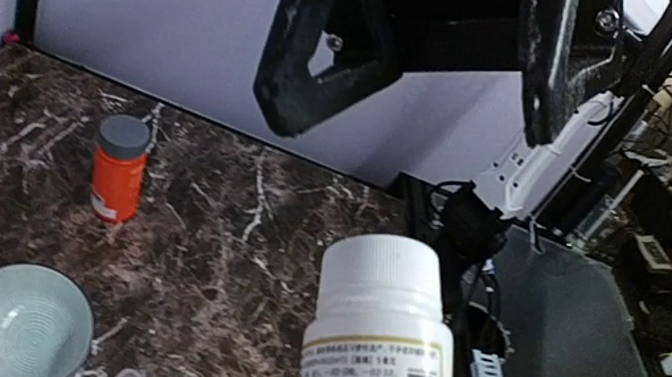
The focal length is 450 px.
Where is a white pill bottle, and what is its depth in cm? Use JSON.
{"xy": [378, 344], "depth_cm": 8.3}
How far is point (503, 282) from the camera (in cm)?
68.4
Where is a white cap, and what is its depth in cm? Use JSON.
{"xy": [388, 271], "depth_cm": 9.5}
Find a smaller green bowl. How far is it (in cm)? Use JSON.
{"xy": [25, 318], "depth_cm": 29.0}
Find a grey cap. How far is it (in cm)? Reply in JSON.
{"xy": [123, 134], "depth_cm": 39.3}
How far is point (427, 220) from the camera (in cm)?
71.6
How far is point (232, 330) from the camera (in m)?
0.419
